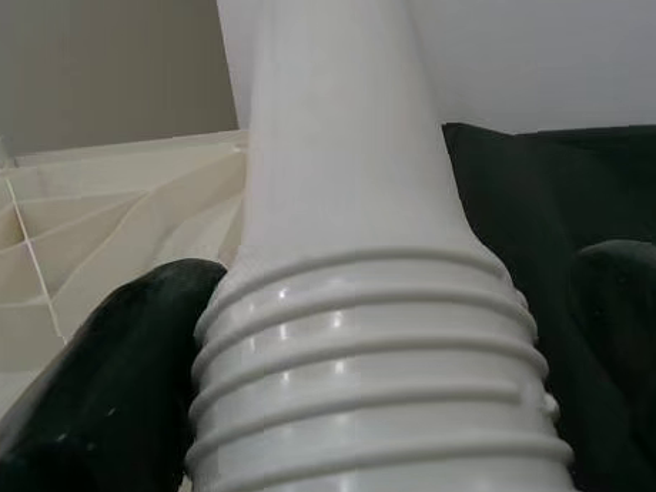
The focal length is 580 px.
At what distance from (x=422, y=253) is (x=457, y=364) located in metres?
0.013

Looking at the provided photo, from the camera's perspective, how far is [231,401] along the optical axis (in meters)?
0.066

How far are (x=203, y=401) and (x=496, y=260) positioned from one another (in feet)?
0.130

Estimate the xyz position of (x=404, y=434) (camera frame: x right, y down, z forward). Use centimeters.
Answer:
(0.8, 1.9, 5.8)

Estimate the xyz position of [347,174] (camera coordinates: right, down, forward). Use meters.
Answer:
(0.003, -0.010, 0.081)

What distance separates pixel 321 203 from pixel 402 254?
0.015 meters

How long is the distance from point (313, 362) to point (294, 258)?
1.3 cm

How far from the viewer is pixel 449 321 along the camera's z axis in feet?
0.212

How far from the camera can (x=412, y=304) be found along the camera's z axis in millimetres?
64

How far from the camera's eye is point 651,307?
0.244 ft

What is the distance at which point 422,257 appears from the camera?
0.068 m

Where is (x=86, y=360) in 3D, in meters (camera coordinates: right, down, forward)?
(-0.027, 0.013, 0.066)

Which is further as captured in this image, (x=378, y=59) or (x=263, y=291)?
(x=378, y=59)

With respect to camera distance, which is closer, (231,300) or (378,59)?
(231,300)

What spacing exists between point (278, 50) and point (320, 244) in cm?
6.0

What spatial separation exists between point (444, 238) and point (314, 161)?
25 mm

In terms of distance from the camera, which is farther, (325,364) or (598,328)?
(598,328)

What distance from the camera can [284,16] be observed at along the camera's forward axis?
12.3 centimetres

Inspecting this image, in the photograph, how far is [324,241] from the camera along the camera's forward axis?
0.229 feet

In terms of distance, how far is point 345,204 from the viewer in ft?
0.249

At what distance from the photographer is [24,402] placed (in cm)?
6.3
